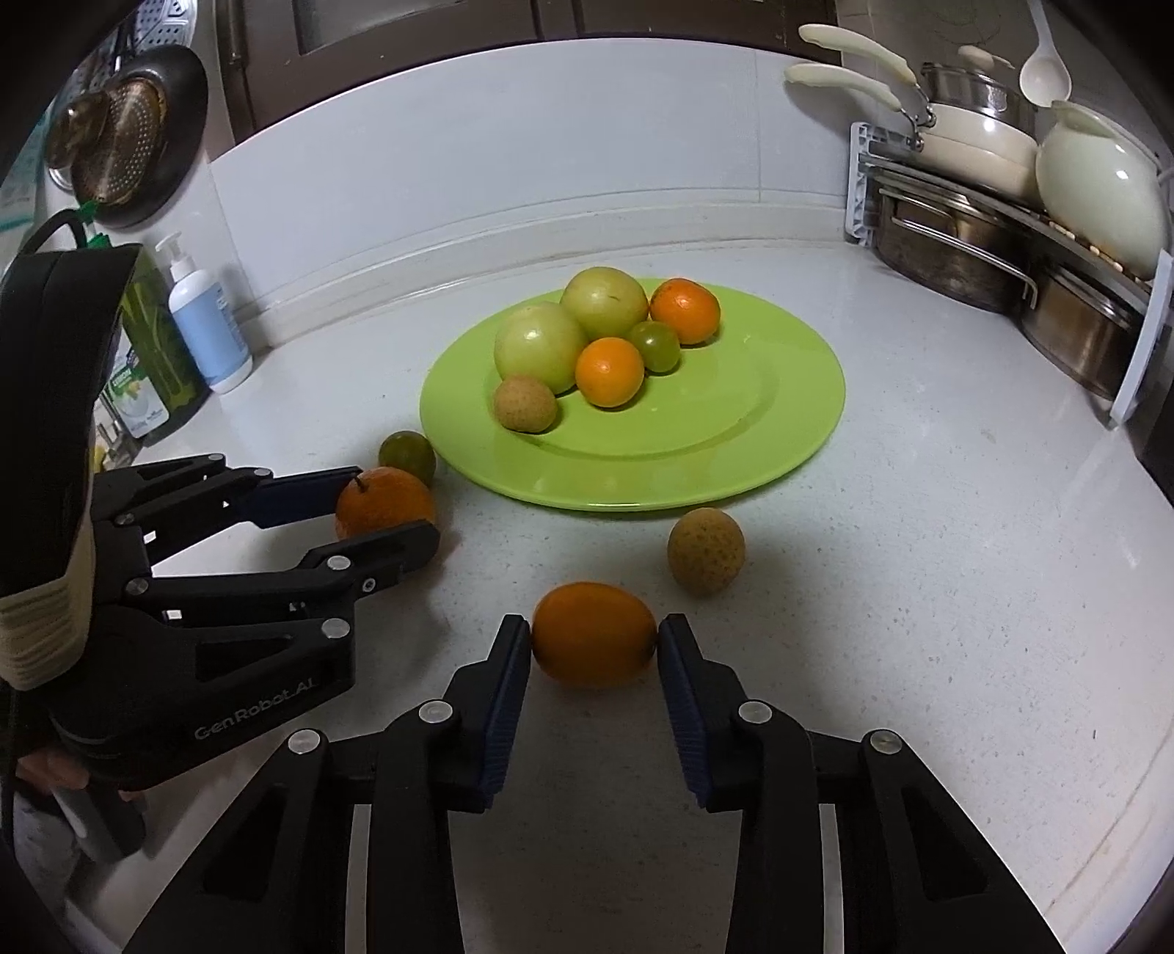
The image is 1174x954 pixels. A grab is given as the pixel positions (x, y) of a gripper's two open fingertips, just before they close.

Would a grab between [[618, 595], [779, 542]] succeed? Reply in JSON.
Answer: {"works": true}

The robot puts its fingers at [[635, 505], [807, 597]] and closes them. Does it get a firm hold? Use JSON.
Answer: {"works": false, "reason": "blocked"}

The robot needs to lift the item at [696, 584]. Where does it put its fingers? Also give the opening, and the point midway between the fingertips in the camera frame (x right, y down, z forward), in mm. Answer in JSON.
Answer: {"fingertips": [[605, 587], [787, 540]], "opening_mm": 66, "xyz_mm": [36, 20, 148]}

